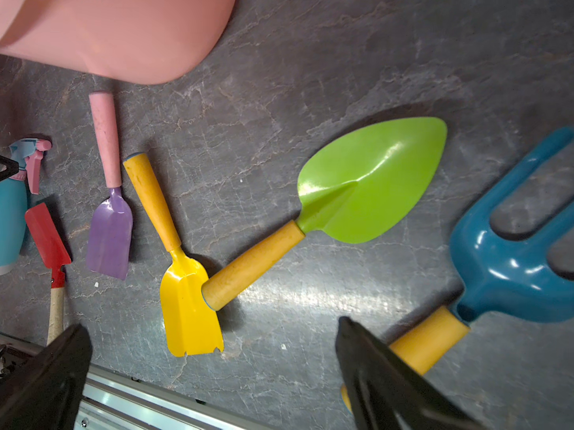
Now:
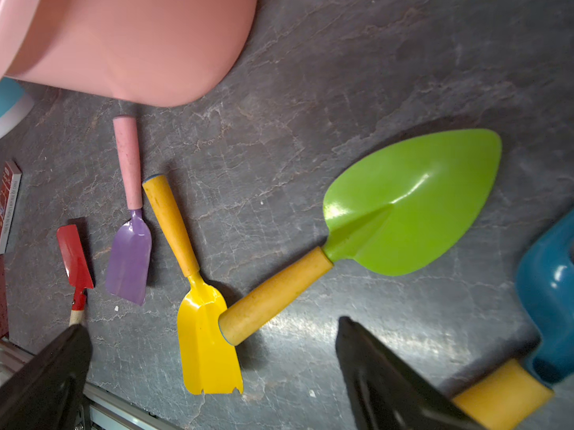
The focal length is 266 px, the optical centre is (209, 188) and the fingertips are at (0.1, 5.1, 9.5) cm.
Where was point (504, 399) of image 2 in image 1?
[434, 337]
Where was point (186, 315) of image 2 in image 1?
[168, 287]
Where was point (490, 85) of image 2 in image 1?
[442, 78]
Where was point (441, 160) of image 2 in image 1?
[399, 143]
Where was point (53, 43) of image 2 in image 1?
[39, 19]
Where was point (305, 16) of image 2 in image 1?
[285, 1]
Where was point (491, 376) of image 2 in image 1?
[426, 321]
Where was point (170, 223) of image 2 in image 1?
[151, 201]
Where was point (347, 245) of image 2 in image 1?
[318, 218]
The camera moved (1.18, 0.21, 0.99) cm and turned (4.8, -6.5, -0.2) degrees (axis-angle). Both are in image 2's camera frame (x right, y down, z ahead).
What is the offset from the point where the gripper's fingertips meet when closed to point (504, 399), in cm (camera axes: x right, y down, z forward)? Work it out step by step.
Match in image 1: (434, 337)
Lens distortion: small, but non-square pixels can throw off triangulation
Estimated depth ≈ 14.3 cm
Right of the camera ≈ 15.9 cm
Down from the camera ≈ 10.6 cm
Offset = (right, down, depth) − fingertips = (15.9, 10.6, 14.3) − (0.1, 5.1, 9.5) = (15.8, 5.5, 4.8) cm
Between the fingers? no
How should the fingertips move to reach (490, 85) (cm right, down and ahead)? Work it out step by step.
Match in image 1: (442, 78)
Lens distortion: small
With the camera's turn undone = (442, 78) rotated by (-4.8, 6.5, 0.2) degrees = (493, 93)
Shift in y = 93 − 85 = 8 px, too small to triangulate
Estimated depth ≈ 15.4 cm
Right of the camera ≈ 16.3 cm
Down from the camera ≈ -5.6 cm
Offset = (right, down, depth) − fingertips = (16.3, -5.6, 15.4) − (0.1, 5.1, 9.5) = (16.2, -10.7, 5.9) cm
Between the fingers? no
